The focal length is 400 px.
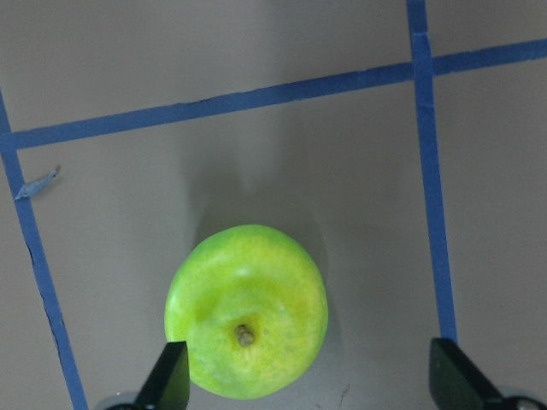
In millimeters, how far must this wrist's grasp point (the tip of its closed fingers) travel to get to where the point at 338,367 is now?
101

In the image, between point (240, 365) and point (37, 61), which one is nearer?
point (240, 365)

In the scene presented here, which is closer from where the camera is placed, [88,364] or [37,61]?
[37,61]

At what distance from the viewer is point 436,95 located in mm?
216

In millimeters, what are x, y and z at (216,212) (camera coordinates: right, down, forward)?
(-35, 3, 232)

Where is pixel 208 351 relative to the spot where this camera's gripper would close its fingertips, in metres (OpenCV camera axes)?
(-0.043, 0.008, 0.018)

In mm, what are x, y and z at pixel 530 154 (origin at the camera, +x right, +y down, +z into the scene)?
(142, -29, 221)

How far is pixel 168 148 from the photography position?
226mm

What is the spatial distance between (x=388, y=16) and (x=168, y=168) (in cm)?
14.6

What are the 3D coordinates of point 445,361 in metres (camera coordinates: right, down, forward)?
(0.056, 0.051, 0.130)

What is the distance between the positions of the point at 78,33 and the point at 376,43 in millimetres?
163

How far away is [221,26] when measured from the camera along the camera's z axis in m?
0.214

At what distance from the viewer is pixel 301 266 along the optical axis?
187mm

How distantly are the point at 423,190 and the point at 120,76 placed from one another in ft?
0.597

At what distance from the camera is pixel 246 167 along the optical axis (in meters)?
0.227

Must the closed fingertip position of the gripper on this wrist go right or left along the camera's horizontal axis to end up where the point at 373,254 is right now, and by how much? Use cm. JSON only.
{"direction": "right", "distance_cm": 4.5}

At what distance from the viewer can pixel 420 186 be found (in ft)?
0.739

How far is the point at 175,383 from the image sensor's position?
5.08 inches

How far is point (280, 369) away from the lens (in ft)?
0.594

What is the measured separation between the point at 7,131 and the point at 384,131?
0.215 metres

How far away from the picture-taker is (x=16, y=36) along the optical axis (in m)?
0.218

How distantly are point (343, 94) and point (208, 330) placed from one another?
0.141 meters

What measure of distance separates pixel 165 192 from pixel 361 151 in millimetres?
115

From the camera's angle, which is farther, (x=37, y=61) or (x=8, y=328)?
(x=8, y=328)

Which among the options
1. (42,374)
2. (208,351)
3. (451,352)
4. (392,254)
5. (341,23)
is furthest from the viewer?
(42,374)

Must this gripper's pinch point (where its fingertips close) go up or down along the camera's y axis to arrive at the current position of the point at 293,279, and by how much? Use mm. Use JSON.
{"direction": "up", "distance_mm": 24}

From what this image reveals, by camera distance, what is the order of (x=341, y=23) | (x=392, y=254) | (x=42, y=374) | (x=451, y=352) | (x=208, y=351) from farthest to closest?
(x=42, y=374), (x=392, y=254), (x=341, y=23), (x=208, y=351), (x=451, y=352)
